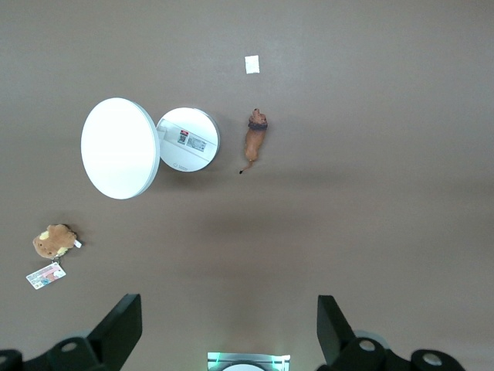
Were the photo reflected across its vertical midline, where would the brown plush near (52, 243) end up, left or right? Return JSON. Answer: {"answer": "right"}
Cropping away the half of the image with the brown plush, which half would be kept, right or left? Return JSON. Answer: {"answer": "right"}
